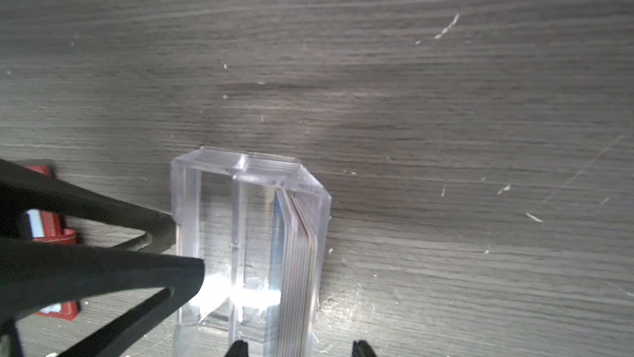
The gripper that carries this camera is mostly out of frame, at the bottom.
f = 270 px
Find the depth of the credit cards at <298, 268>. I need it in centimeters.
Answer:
8.3 centimetres
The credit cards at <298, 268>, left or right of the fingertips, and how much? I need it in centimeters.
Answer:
left 0.3 centimetres
